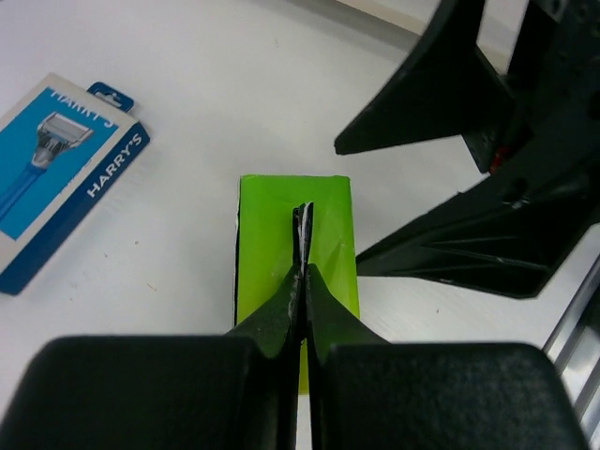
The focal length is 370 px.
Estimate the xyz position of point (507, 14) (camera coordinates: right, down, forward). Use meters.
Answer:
(0.212, -0.222, 0.381)

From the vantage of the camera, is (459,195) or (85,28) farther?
(85,28)

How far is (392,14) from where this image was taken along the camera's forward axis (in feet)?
1.253

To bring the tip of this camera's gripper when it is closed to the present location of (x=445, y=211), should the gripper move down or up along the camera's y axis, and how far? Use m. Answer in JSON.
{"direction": "up", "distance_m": 0.024}

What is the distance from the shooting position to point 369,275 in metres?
0.173

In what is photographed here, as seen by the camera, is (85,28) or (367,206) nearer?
(367,206)

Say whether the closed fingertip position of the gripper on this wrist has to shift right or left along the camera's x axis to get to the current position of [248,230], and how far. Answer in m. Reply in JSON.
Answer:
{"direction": "left", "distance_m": 0.023}

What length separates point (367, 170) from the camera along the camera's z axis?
0.384m

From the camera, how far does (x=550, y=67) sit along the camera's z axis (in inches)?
5.33

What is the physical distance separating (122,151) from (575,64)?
0.349m

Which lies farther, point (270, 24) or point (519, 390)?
point (270, 24)

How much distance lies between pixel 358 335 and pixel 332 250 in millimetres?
81

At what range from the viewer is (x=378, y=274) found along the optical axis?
0.171 meters

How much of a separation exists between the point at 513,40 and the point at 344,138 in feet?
0.892

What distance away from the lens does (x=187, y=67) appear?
1.371ft

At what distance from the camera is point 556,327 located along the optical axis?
33.7cm

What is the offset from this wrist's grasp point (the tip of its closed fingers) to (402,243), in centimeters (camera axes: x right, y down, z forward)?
(4.2, -1.2, 0.4)

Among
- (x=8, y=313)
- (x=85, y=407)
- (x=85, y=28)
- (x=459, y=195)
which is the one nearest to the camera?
(x=85, y=407)

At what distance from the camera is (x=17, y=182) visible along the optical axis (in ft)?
1.060

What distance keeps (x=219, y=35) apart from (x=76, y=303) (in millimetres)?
335

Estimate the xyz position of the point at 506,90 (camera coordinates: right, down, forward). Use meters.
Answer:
(0.095, -0.064, 0.172)

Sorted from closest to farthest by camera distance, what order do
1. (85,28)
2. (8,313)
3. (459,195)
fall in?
(459,195), (8,313), (85,28)

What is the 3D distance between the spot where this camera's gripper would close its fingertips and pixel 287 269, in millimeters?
10

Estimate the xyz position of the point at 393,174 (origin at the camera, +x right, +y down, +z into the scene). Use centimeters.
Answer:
(9.2, -5.4, 38.4)

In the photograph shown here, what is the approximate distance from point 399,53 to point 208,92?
0.232 m

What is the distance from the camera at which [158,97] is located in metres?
0.403

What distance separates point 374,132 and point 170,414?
0.698 ft
